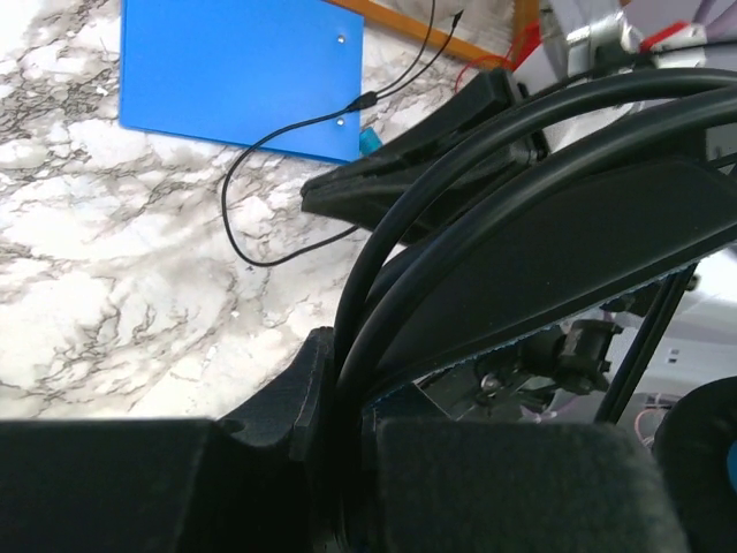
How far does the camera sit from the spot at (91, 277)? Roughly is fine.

Around 15 inches.

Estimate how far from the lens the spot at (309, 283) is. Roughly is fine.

It's about 19 inches away.

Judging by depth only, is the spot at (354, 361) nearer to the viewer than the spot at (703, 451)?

Yes

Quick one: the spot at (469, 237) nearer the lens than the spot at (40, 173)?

Yes

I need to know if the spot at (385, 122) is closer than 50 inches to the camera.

Yes

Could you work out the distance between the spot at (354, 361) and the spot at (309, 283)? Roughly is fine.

roughly 15 inches

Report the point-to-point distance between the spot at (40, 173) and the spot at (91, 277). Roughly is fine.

approx 4 inches

